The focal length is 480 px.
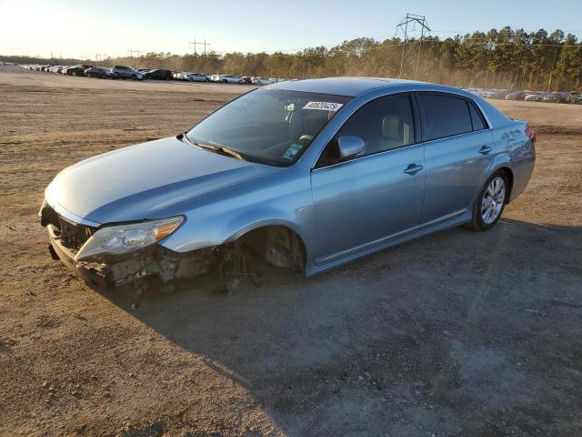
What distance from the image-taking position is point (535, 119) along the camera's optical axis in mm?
22359

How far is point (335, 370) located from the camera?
2.94m

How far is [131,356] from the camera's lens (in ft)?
9.78

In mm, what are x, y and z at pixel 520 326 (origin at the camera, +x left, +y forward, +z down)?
(-1709, 3561, 802)

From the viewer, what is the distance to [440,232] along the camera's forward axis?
5.53 meters

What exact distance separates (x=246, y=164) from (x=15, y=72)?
257 ft

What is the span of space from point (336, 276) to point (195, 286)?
52.2 inches

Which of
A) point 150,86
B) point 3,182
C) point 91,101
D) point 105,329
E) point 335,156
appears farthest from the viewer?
point 150,86

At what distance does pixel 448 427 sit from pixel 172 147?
3.21 meters

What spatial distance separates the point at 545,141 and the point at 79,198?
14188 mm

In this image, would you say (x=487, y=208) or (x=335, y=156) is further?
(x=487, y=208)

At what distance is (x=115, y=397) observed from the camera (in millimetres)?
2625

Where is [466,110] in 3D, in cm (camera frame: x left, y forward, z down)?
(-189, 516, -116)

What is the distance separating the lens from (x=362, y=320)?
355 cm

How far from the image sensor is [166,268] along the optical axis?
323cm

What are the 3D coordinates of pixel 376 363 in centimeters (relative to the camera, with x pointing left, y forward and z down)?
(-54, 303, 92)

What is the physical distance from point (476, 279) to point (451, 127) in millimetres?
1582

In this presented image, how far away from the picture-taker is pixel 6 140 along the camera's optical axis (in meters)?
10.4

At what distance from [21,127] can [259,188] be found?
11.4 meters

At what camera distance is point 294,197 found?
3568 mm

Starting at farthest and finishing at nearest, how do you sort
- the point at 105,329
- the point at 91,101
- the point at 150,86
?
1. the point at 150,86
2. the point at 91,101
3. the point at 105,329

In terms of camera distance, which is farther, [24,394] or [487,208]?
[487,208]

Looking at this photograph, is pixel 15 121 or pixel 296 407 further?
pixel 15 121
